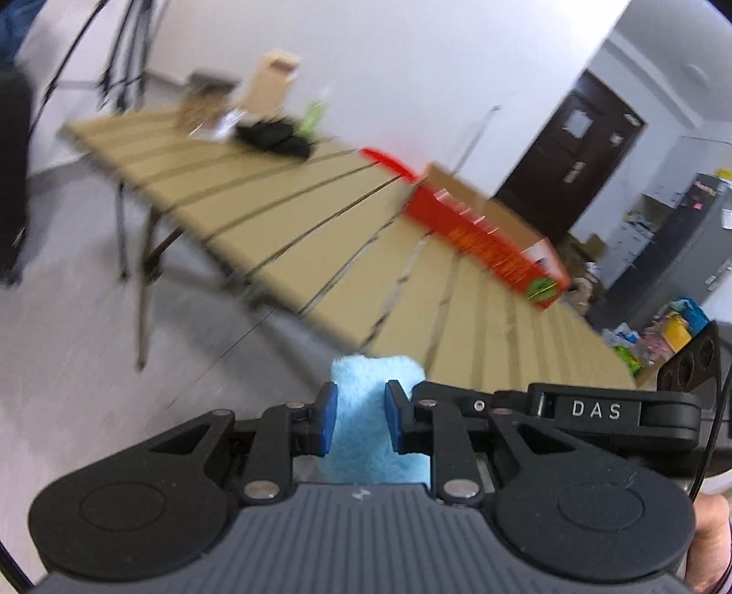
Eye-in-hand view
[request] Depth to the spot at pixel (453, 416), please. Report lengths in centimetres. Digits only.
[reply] 9.2
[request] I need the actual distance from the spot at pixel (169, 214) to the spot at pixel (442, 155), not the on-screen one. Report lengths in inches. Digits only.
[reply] 63.6
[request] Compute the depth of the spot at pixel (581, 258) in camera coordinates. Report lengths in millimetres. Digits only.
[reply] 3113
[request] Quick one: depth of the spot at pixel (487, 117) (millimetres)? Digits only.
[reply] 1441
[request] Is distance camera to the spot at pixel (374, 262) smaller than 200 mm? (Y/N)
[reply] N.
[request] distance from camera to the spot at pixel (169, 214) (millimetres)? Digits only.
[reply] 294
